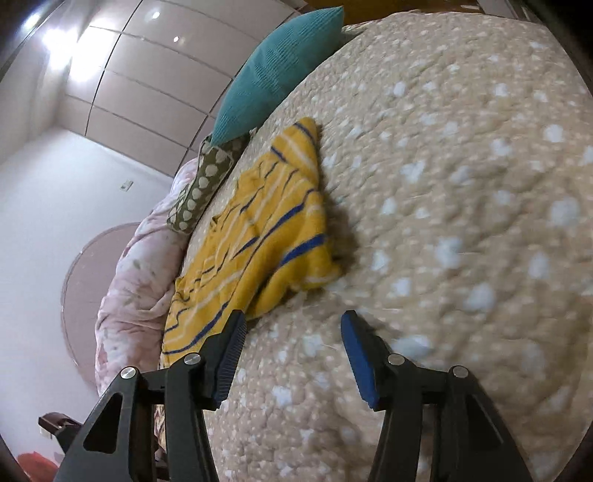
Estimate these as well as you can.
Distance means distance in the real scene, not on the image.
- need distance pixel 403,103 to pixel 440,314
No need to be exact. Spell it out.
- six inches
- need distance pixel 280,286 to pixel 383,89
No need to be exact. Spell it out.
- eight inches
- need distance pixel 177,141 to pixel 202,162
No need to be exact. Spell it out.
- seventy-two inches
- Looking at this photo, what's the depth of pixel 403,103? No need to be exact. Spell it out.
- five inches
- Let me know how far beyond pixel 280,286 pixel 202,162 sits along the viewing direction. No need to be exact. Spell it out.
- fifteen inches
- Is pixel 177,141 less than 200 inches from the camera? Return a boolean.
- true
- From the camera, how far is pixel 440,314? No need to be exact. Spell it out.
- three inches
